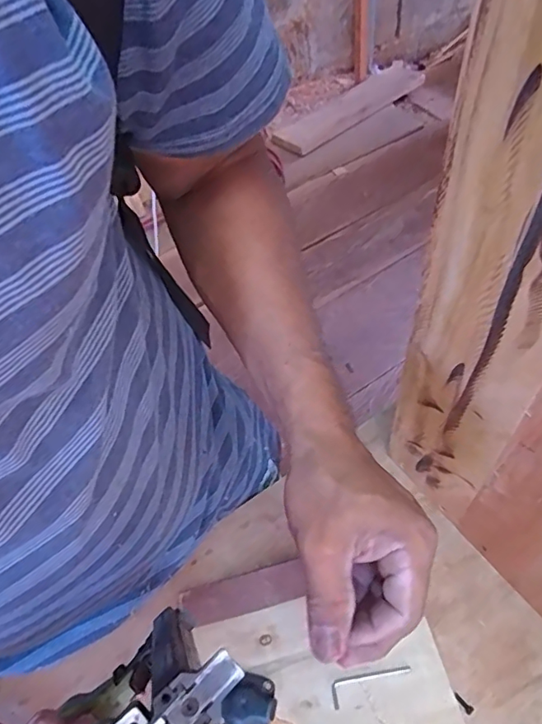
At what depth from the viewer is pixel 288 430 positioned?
306mm

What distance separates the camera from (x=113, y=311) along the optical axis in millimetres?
264

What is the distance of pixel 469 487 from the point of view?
1.384 ft

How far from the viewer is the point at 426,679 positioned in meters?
0.401

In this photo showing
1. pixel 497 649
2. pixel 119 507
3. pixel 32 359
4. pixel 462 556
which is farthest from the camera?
pixel 462 556

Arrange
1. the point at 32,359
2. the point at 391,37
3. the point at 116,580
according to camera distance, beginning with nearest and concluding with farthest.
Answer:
the point at 32,359 < the point at 116,580 < the point at 391,37

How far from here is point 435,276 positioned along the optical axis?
0.323 meters

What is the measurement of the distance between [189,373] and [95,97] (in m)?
0.220

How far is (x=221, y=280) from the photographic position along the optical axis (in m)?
0.350

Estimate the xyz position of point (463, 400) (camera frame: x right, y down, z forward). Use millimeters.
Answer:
(140, 28, 365)

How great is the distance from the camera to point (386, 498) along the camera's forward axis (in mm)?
270

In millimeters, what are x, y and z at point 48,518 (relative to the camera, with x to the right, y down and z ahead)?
(-102, 73, 243)

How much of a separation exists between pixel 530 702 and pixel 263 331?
371 mm

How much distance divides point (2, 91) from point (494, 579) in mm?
491

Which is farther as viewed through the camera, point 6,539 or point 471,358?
point 471,358

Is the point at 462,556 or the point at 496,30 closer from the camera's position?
the point at 496,30

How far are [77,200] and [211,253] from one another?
163 millimetres

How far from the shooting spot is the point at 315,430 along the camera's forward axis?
298 mm

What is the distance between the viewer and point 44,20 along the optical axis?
6.53 inches

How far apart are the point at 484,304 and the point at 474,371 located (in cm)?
5.6

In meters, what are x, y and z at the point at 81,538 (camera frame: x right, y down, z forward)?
(-0.096, 0.091, 0.267)

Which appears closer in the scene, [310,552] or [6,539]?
[6,539]

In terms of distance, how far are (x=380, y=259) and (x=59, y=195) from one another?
1667 millimetres
